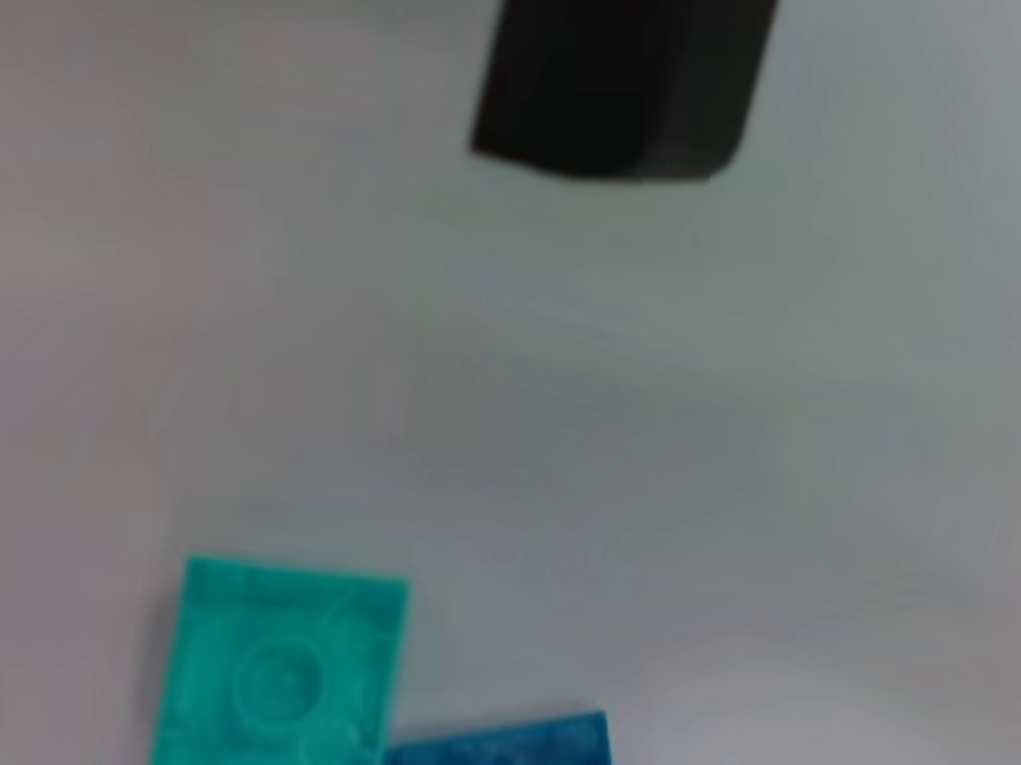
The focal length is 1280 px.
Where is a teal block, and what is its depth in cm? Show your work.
Position in the image: (286, 669)
Edge pixels: (168, 658), (393, 686)
Span in the image = sqrt((393 - 168)^2 + (686 - 658)^2) = 227 px
Real span ≈ 3.2 cm
Depth = focal length * real span / span in the image = 1280 * 3.2 / 227 = 18.0 cm
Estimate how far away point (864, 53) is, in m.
0.22
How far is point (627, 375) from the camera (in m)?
0.21
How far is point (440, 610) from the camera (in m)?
0.20
